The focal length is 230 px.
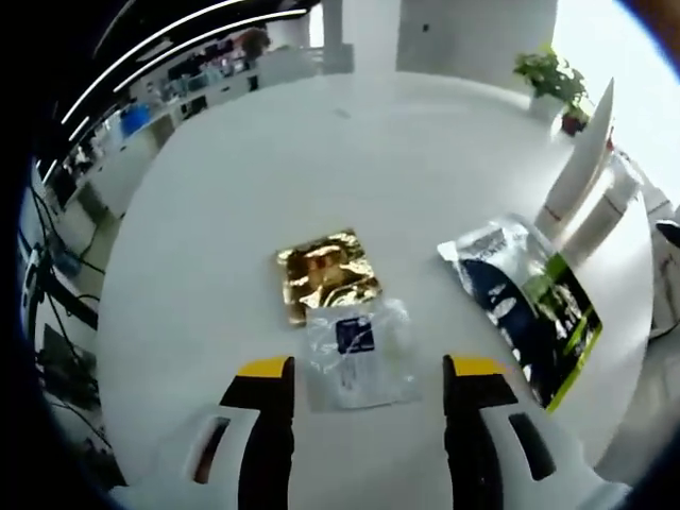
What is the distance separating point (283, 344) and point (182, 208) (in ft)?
0.723

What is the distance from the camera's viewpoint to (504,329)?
0.412 ft

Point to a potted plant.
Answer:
(550,77)

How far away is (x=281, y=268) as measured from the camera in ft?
0.515

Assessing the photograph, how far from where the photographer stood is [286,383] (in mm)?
81

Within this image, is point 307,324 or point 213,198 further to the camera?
point 213,198

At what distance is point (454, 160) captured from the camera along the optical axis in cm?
24.5

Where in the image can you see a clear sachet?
[359, 352]

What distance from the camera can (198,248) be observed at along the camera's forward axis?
169 mm

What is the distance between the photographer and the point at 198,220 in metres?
0.191

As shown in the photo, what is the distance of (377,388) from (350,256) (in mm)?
92

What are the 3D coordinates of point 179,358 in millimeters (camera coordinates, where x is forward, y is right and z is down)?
(113, -134, 71)

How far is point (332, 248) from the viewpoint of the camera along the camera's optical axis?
0.167 metres

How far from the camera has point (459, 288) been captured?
0.482 feet

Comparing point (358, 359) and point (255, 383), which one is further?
point (358, 359)

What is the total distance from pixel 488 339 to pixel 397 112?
15.63 inches

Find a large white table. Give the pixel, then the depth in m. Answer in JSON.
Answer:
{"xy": [213, 191], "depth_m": 0.217}

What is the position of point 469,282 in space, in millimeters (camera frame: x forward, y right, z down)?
(147, 76, 14)

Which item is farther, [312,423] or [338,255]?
[338,255]

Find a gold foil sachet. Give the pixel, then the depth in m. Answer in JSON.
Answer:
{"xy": [325, 274], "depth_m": 0.154}

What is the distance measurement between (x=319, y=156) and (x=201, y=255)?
0.172 metres
